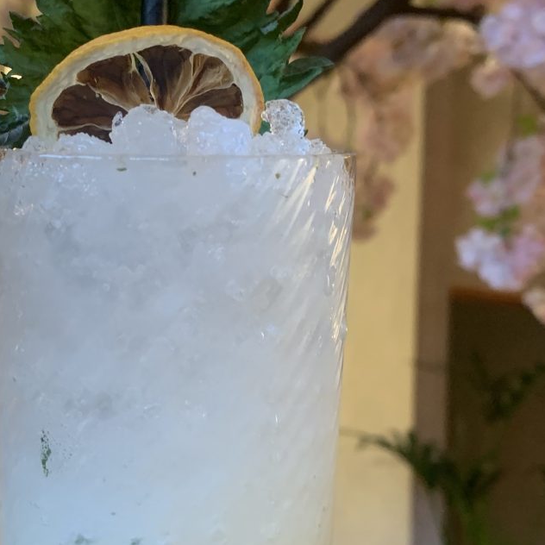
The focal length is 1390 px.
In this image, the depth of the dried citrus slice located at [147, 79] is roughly 30.3 centimetres.
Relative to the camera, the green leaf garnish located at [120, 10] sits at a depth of 31.5 centimetres.
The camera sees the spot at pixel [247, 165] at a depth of 28.7 centimetres.
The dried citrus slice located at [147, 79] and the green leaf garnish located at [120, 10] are 2.2 centimetres apart.
